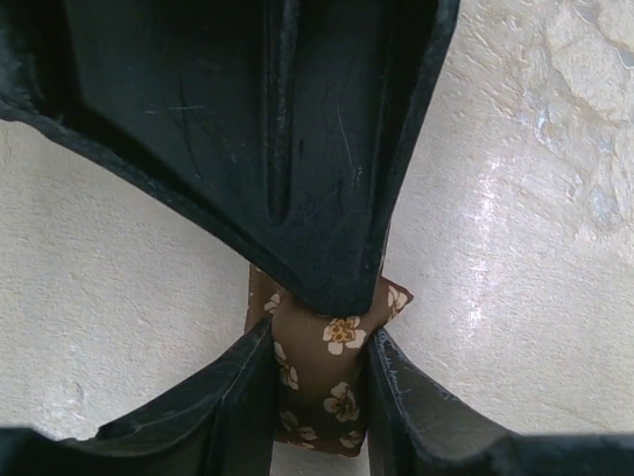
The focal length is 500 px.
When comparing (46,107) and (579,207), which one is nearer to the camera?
(46,107)

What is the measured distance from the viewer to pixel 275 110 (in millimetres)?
87

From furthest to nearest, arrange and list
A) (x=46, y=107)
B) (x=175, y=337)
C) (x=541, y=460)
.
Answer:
(x=175, y=337) > (x=46, y=107) > (x=541, y=460)

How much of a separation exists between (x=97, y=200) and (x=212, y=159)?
8.2cm

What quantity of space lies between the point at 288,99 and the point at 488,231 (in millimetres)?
100

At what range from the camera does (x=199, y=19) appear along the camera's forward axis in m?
0.077

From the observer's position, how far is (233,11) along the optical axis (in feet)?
0.250

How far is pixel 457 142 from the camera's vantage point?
16.5cm

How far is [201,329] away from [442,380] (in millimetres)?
77

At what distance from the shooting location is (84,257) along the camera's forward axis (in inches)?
6.16

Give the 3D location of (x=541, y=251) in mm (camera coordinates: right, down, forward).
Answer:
(75, 4, 163)

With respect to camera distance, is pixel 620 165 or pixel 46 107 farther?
pixel 620 165

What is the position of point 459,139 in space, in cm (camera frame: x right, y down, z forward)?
(4.8, -3.3, 16.5)

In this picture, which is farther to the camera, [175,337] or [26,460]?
[175,337]

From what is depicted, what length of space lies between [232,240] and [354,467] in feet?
0.299

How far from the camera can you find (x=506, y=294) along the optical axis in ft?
0.529

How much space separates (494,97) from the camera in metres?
0.167

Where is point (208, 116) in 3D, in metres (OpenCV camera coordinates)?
(-0.018, -0.021, 0.087)

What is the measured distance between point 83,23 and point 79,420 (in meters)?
0.121

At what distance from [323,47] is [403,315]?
9.9 centimetres

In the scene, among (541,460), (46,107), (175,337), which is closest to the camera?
(541,460)

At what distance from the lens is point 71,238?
157 millimetres

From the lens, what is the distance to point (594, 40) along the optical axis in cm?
17.1
